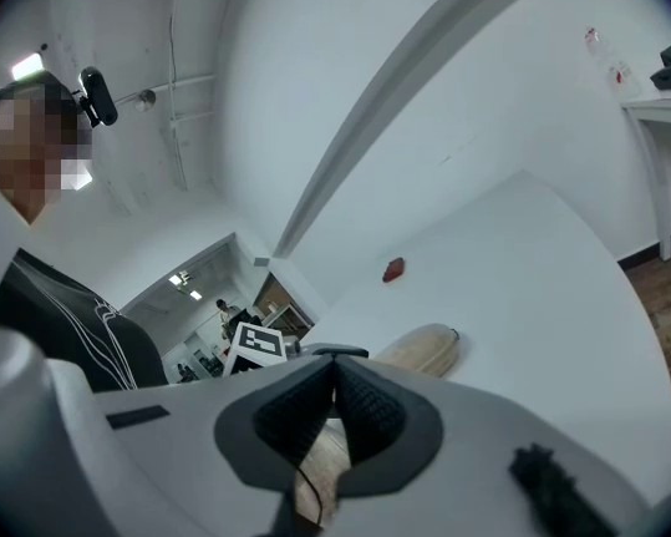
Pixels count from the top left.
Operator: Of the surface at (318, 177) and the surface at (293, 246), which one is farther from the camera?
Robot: The surface at (293, 246) is deeper.
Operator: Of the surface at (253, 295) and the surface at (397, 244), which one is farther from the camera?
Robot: The surface at (253, 295) is deeper.
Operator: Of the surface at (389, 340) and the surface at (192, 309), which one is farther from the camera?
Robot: The surface at (192, 309) is deeper.
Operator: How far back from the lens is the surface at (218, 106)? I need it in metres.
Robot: Somewhere near 1.32 m.
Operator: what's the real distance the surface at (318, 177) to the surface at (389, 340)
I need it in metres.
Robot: Approximately 1.19 m.
